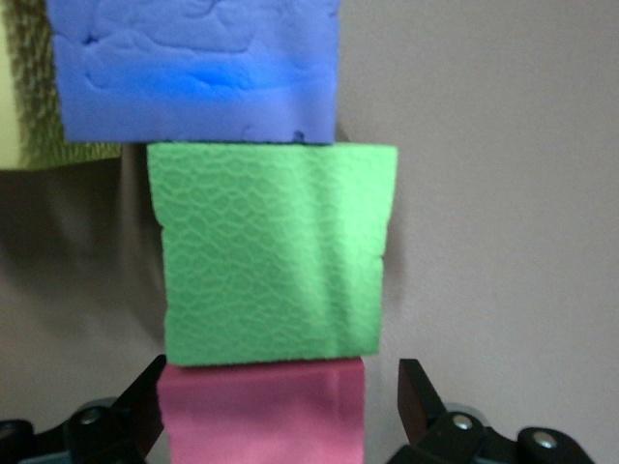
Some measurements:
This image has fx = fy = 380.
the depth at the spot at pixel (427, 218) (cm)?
Roughly 15.9 centimeters.
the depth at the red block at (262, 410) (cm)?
Roughly 10.2 centimeters.
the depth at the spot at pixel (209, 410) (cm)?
Roughly 10.1 centimeters.
